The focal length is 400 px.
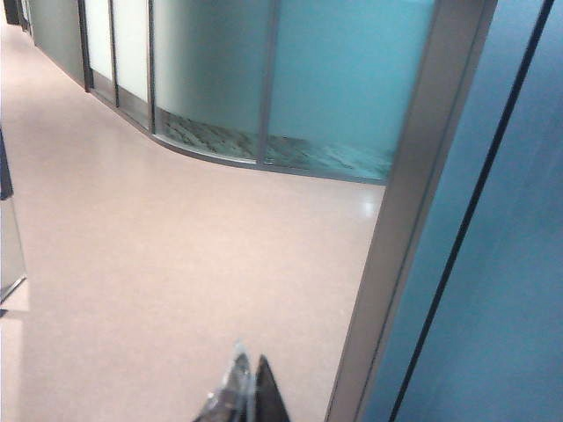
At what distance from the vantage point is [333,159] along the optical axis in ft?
8.951

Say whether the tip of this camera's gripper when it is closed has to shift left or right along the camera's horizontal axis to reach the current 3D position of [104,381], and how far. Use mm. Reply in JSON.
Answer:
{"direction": "left", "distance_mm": 515}

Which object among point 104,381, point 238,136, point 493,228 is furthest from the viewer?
point 238,136

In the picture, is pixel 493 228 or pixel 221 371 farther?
pixel 221 371

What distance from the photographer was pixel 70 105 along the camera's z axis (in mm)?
3398

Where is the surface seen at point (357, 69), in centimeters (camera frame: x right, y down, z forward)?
(41.1, -85.9, 240.2)

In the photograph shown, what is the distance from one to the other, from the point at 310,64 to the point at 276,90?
10.29 inches

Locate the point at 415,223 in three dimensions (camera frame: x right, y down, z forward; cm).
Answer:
(8.4, 0.8, 26.5)

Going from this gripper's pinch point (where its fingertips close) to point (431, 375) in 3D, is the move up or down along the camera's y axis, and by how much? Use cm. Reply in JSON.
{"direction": "down", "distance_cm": 8.9}

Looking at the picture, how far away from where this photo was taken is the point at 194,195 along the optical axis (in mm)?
2254

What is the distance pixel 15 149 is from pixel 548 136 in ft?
9.681

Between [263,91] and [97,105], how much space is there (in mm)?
1843

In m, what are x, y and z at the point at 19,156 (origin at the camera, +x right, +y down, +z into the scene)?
(-1.613, -0.331, 2.404)

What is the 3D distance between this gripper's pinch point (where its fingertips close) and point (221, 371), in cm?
122.9

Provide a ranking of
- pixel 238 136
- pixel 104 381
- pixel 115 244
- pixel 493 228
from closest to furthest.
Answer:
pixel 493 228 → pixel 104 381 → pixel 115 244 → pixel 238 136

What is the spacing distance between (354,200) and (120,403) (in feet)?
5.725

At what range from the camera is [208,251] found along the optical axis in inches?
70.04

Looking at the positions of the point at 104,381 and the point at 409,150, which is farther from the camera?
the point at 104,381

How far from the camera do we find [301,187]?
8.338 ft

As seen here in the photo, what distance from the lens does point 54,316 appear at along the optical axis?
1.333m

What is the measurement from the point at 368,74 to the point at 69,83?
313.3cm

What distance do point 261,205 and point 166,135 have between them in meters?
1.105

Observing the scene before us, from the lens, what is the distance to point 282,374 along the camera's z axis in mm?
1242

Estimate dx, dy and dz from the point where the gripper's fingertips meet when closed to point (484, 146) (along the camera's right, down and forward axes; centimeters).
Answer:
(12.0, -7.5, 13.4)

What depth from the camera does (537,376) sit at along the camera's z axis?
1.026ft

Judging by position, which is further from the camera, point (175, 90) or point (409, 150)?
point (175, 90)

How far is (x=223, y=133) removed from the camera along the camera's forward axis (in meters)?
2.719
